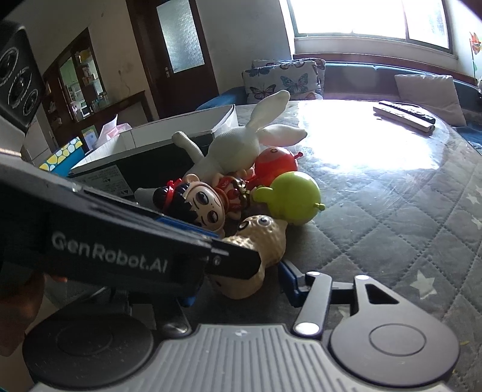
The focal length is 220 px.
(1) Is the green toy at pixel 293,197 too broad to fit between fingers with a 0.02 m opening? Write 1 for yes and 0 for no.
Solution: 1
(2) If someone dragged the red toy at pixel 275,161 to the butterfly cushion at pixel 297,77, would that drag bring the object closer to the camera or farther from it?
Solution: farther
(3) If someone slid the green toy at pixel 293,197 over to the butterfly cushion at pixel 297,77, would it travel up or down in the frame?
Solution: up
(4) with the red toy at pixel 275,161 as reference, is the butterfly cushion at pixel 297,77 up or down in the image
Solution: up
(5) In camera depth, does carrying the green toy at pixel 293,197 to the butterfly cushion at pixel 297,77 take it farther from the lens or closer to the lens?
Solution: farther
